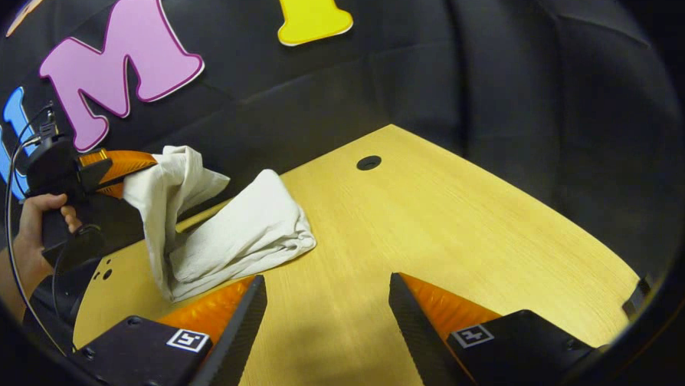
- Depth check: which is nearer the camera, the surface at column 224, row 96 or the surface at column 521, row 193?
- the surface at column 521, row 193
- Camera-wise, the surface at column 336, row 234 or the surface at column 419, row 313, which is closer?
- the surface at column 419, row 313
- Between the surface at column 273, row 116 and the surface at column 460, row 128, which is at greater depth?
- the surface at column 460, row 128
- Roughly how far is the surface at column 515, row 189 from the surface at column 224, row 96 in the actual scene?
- around 0.547 m
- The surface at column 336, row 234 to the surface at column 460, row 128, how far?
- around 0.489 m
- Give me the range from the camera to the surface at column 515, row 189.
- around 0.293 m
